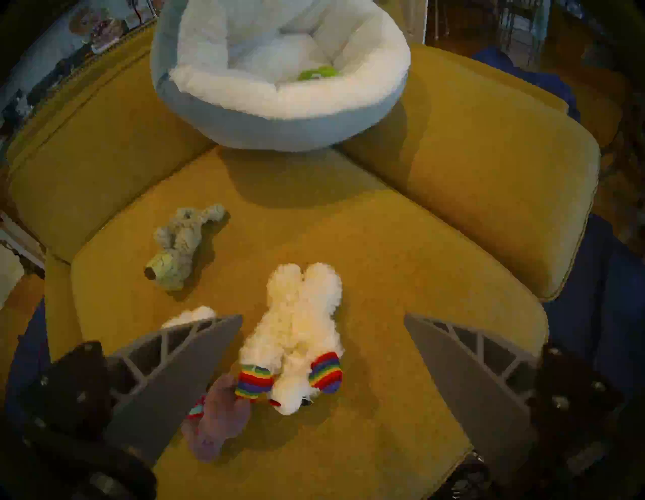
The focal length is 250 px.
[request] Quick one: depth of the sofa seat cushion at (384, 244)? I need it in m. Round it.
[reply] 0.34 m
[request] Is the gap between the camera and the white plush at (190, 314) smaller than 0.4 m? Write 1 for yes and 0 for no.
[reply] 1
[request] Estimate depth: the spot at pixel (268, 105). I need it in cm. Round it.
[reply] 28 cm
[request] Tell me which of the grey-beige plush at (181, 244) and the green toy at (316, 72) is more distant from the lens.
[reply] the green toy
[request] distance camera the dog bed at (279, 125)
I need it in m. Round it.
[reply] 0.30 m
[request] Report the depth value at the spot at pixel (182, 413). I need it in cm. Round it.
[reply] 7 cm
